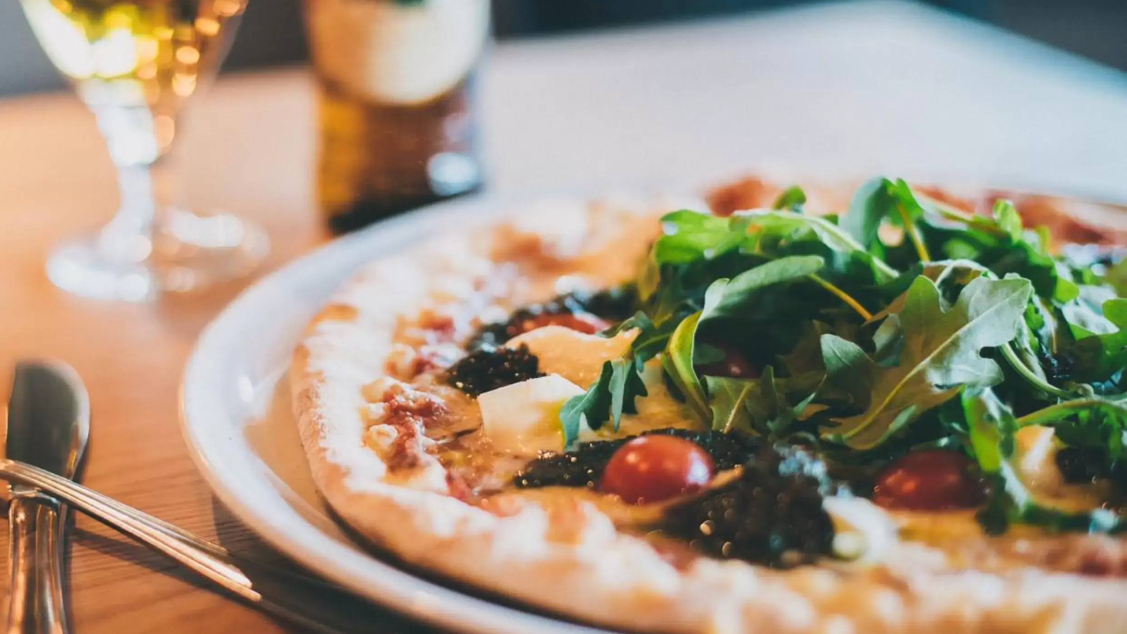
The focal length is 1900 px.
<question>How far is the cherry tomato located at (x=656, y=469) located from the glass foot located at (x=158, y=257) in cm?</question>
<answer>27.4 centimetres</answer>
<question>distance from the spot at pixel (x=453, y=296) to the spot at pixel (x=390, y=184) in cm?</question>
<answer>13.2 centimetres</answer>
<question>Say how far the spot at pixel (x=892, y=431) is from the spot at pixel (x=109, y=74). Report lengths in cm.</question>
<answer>32.4 centimetres</answer>
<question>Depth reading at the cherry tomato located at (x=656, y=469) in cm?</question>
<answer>44.4 centimetres</answer>
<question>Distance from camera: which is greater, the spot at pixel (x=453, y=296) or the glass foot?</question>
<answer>the glass foot</answer>
